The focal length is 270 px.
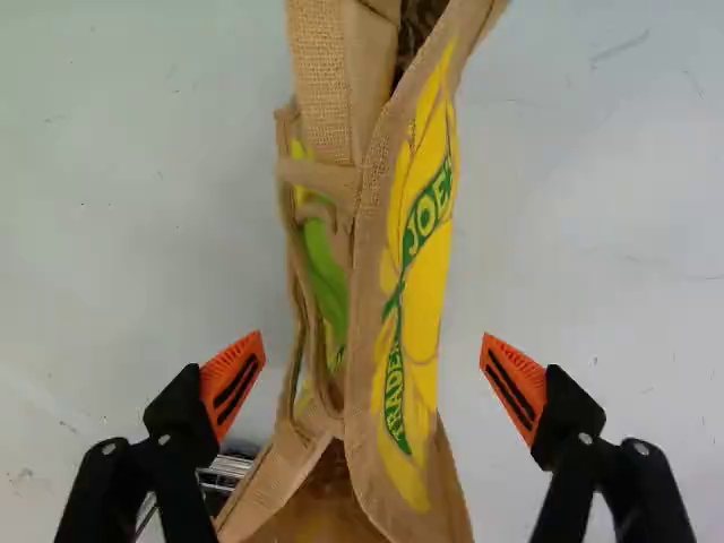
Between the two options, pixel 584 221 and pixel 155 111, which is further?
pixel 584 221

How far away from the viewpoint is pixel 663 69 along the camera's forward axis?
0.333 metres

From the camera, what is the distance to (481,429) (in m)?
0.543

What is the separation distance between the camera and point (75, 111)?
1.138 ft

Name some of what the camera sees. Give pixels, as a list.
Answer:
- bag (425, 284)

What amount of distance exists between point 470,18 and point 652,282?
20.80 inches

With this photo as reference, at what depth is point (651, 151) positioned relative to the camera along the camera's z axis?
1.209 feet

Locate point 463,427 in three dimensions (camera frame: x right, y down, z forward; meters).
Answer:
(0.180, 0.291, 0.541)

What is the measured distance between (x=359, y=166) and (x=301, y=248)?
252 mm

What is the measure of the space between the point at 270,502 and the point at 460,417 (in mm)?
444

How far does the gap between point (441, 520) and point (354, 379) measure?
0.537 ft

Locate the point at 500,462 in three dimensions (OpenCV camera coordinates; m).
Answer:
(0.272, 0.385, 0.573)

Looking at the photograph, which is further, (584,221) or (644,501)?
(584,221)

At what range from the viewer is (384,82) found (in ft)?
0.372

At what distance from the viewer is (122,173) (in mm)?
375

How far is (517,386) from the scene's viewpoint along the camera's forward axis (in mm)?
135

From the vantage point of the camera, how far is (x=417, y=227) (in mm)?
207

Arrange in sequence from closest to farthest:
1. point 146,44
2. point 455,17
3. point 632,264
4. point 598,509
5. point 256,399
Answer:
1. point 455,17
2. point 146,44
3. point 632,264
4. point 256,399
5. point 598,509
